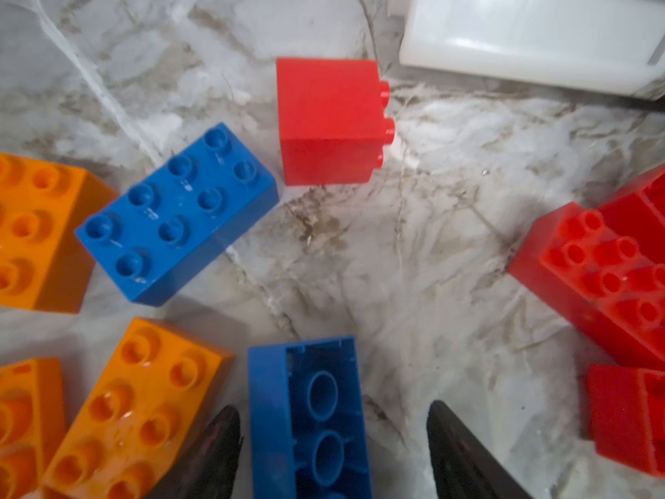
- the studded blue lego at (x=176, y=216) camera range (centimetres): 10.2
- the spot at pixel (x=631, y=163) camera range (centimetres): 14.9
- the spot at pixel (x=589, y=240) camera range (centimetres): 11.4
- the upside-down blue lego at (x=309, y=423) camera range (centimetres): 8.4
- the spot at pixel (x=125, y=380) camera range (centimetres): 8.5
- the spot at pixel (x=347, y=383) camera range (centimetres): 9.4
